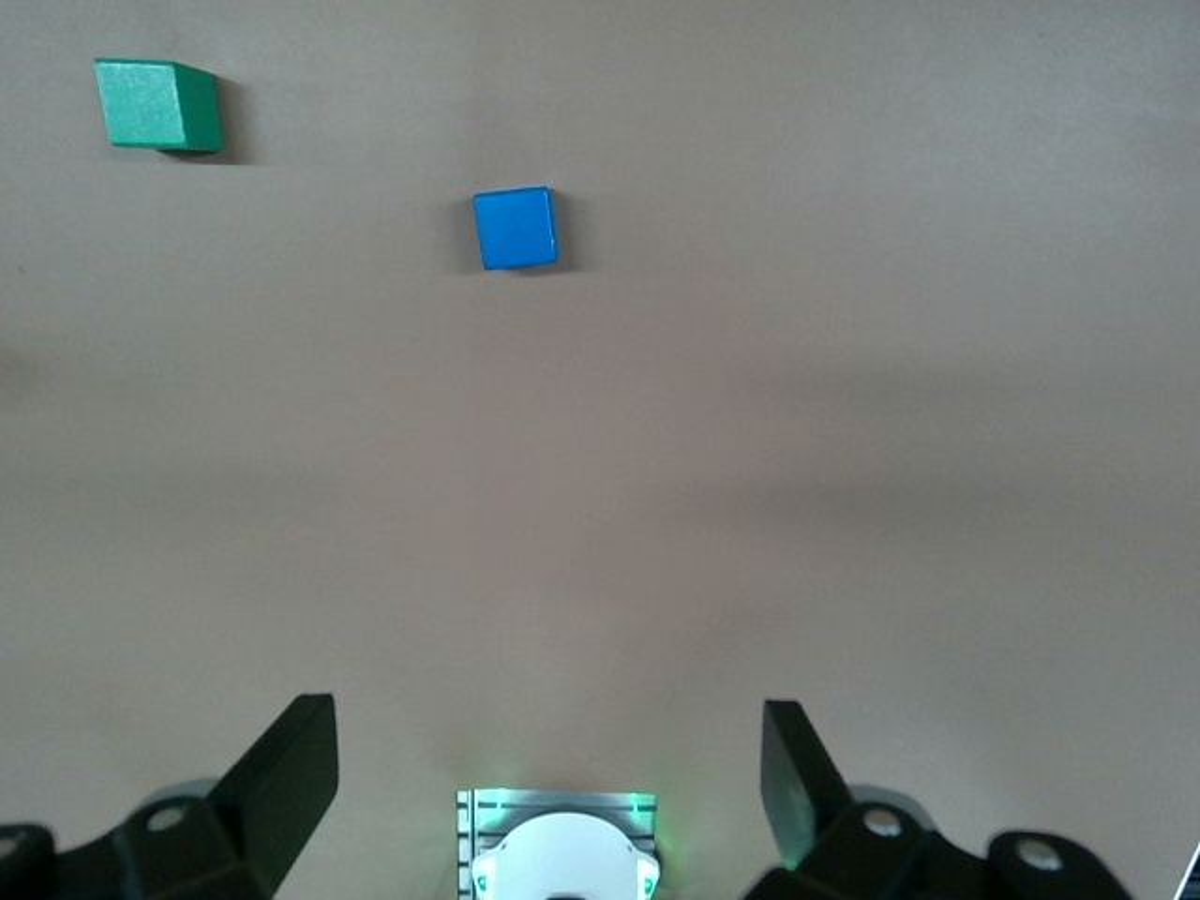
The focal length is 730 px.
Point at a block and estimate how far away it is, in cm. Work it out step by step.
Location: (160, 102)
Edge pixels: (157, 147), (161, 61)
Apparent span = √((161 − 157)² + (147 − 61)²) = 86 px
True span ≈ 5.0 cm
Distance = focal length × true span ÷ apparent span = 730 × 5.0 ÷ 86 = 42.4 cm
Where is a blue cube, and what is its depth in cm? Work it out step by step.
Location: (514, 220)
Edge pixels: (511, 189), (521, 267)
Apparent span = √((521 − 511)² + (267 − 189)²) = 79 px
True span ≈ 5.0 cm
Distance = focal length × true span ÷ apparent span = 730 × 5.0 ÷ 79 = 46.2 cm
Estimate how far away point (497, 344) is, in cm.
55.4
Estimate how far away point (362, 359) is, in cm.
55.5
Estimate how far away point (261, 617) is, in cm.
62.9
